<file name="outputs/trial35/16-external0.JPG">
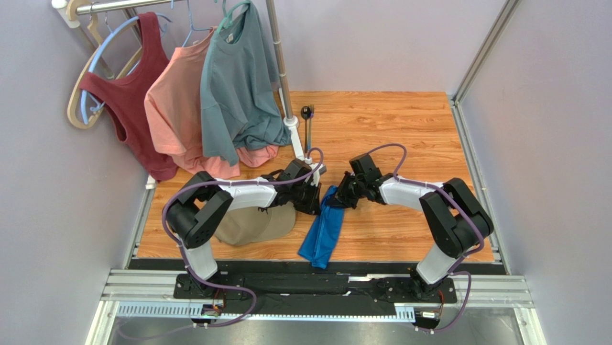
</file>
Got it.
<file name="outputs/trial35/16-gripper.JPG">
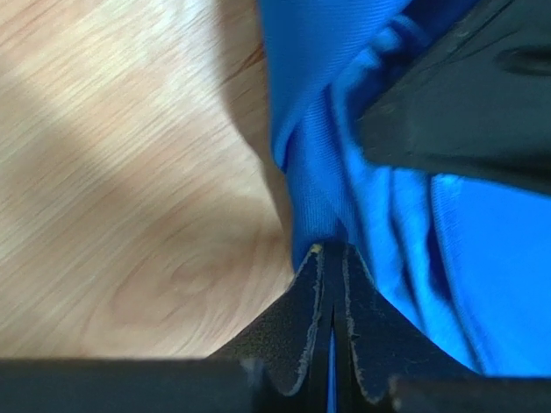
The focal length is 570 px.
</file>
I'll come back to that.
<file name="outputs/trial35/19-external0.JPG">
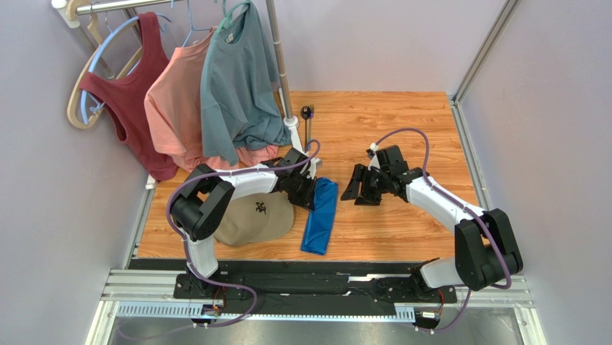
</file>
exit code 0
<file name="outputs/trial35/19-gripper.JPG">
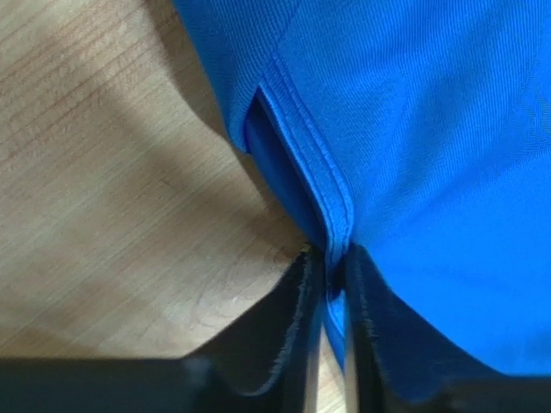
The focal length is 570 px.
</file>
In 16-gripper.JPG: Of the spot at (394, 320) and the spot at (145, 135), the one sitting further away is the spot at (145, 135).
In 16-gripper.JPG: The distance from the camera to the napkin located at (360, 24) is ten centimetres.
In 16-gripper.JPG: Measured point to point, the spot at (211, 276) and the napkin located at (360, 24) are seven centimetres apart.
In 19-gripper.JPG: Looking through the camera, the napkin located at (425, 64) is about thirteen centimetres away.
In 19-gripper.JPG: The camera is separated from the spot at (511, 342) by twenty centimetres.
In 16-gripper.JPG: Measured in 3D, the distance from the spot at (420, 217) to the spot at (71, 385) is twelve centimetres.
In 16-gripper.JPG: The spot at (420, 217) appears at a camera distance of fifteen centimetres.
